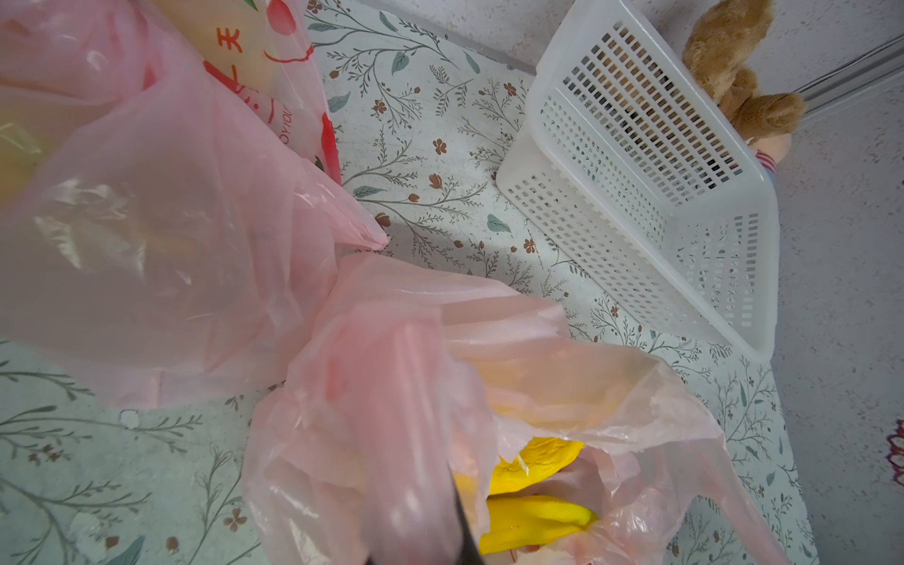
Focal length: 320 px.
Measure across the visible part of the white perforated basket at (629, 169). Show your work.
Actual span ≈ 25.2 cm
Edges: (586, 271), (726, 122)
Span in the image = √((726 − 586)² + (271 − 122)²) = 204 px
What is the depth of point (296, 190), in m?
0.16
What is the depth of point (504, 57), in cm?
42.1
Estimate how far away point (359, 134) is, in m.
0.29
